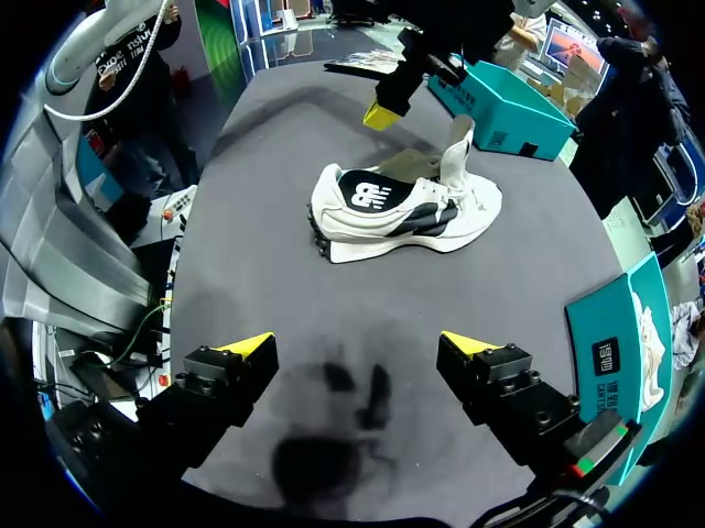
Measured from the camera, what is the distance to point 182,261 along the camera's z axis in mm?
305

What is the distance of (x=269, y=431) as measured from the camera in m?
0.203

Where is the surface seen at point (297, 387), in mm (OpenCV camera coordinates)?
(-69, 157, 234)

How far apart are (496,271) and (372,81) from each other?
66.1 centimetres

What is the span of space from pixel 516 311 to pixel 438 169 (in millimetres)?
229

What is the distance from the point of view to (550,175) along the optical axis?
1.384 feet

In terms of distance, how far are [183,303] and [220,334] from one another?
88 millimetres

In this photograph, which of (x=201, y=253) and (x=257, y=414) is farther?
(x=201, y=253)

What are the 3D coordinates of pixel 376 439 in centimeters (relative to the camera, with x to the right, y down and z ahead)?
(2.2, 21.4, 20.5)

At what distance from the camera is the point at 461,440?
19.7cm

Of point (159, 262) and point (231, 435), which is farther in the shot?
point (159, 262)

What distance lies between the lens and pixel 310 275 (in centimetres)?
30.0

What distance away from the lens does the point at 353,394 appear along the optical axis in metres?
0.232

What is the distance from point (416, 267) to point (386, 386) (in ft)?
0.520

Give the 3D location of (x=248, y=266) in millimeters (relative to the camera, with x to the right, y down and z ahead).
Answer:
(-153, 19, 304)

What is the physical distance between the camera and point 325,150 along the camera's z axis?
41.6 centimetres

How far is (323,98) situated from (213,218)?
435 millimetres

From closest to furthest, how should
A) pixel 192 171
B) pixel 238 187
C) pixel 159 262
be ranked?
pixel 238 187 < pixel 159 262 < pixel 192 171

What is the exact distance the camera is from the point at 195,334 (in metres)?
0.253

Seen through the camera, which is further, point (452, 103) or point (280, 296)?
point (452, 103)

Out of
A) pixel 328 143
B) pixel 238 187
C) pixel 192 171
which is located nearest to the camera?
pixel 238 187

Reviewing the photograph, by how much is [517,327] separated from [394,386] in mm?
193

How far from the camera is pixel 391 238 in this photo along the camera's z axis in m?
0.290
